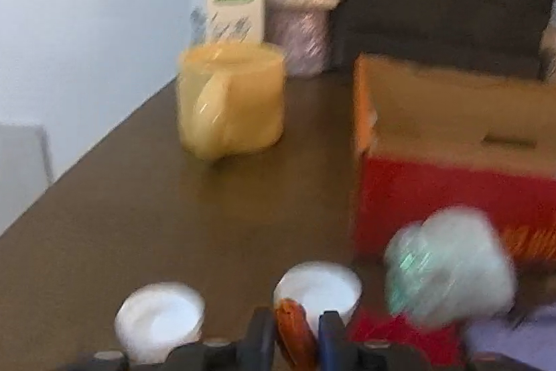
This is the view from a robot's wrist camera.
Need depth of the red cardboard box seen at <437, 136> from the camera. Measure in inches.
It's 19.0 in away.

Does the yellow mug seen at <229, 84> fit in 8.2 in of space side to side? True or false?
True

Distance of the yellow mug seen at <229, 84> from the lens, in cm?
38.8 cm, roughly.

